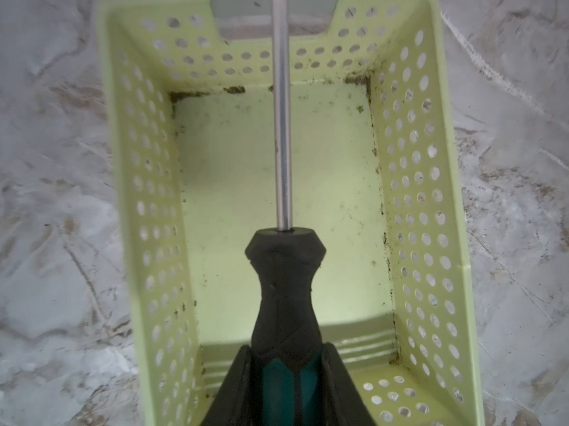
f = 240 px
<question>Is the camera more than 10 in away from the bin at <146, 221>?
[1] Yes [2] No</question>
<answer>2</answer>
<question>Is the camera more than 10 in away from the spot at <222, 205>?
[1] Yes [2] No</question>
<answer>2</answer>
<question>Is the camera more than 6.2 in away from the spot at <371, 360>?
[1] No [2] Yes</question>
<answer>2</answer>
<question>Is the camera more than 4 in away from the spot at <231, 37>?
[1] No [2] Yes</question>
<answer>2</answer>
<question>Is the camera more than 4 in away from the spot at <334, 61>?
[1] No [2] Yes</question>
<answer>2</answer>
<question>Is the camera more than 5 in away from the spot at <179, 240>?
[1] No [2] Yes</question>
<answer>2</answer>
